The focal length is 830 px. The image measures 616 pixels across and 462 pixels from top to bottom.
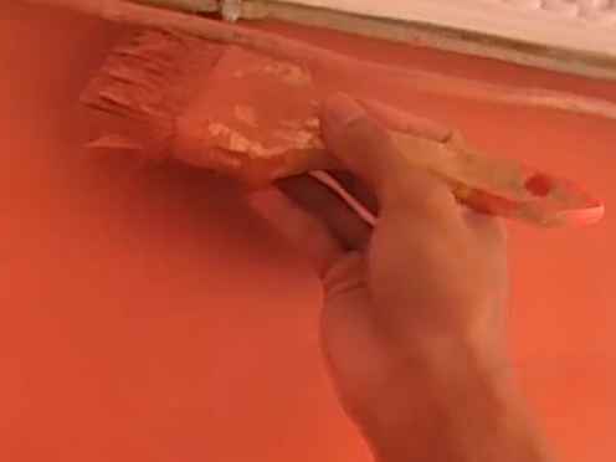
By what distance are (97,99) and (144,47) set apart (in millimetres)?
36

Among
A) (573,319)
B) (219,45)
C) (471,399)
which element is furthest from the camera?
(573,319)

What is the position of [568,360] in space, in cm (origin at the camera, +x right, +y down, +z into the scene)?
(13.5, 6.7, 43.1)

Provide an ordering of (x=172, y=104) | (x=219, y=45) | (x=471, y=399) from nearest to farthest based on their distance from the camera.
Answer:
(x=471, y=399), (x=172, y=104), (x=219, y=45)

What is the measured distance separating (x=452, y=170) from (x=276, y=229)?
0.073m

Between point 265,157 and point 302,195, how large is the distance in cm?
2.9

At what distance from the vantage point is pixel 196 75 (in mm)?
332

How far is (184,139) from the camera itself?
315 millimetres

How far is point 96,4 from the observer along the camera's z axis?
33.5 centimetres

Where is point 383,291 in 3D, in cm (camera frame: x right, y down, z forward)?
(2.6, 2.1, 28.6)

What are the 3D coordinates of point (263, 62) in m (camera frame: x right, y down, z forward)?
(-0.018, -0.070, 0.347)

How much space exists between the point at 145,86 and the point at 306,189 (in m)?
0.075

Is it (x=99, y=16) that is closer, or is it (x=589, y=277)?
(x=99, y=16)

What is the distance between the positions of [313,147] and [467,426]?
120 mm

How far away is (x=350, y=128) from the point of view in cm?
31.5

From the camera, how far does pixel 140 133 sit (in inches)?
12.38

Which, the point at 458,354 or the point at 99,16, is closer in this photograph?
the point at 458,354

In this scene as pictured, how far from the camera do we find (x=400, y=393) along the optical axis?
27.9 cm

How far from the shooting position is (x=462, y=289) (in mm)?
277

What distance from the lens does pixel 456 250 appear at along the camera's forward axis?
28.2 cm

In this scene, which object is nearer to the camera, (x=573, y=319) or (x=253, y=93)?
(x=253, y=93)

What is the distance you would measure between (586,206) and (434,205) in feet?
0.244

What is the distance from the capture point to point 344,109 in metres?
0.321
